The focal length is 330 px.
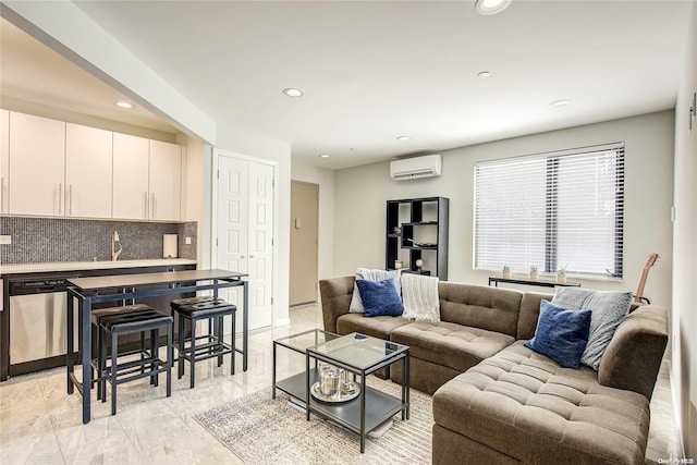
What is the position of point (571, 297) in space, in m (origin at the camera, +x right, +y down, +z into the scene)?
(1.62, 0.47, 2.41)

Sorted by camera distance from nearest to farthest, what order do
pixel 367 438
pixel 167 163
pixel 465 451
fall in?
pixel 465 451 < pixel 367 438 < pixel 167 163

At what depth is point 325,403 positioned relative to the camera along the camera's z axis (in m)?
2.21

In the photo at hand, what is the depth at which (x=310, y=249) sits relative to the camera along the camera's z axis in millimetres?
6043

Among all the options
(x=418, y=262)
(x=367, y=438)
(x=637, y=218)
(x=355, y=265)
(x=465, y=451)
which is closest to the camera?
(x=465, y=451)

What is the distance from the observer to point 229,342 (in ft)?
12.7

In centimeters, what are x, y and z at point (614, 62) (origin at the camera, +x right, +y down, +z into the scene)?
(187, -120, 234)

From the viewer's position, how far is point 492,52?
222cm

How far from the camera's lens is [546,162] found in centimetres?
396

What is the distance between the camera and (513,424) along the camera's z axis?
4.88 ft

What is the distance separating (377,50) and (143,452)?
283 centimetres

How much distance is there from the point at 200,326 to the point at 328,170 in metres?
3.62

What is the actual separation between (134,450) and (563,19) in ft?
11.4

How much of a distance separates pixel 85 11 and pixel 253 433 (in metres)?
2.65

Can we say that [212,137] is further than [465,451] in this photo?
Yes

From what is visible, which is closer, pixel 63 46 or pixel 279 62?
pixel 63 46

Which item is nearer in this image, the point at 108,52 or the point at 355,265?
the point at 108,52

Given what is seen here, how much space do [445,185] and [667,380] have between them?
307 cm

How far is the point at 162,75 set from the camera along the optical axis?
263 cm

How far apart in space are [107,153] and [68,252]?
1.12 meters

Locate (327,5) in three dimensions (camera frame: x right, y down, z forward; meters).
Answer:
(-0.11, -1.22, 1.79)

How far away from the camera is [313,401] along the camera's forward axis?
7.36ft

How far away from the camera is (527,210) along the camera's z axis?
162 inches
